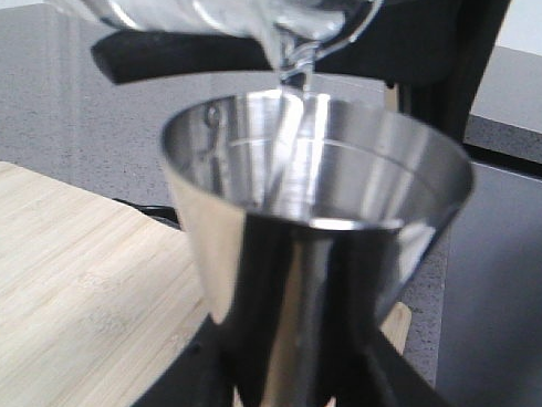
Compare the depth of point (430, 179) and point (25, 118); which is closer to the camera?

Point (430, 179).

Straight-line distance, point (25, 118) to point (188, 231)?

17.6in.

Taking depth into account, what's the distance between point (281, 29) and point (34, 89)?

19.4in.

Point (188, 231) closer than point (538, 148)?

Yes.

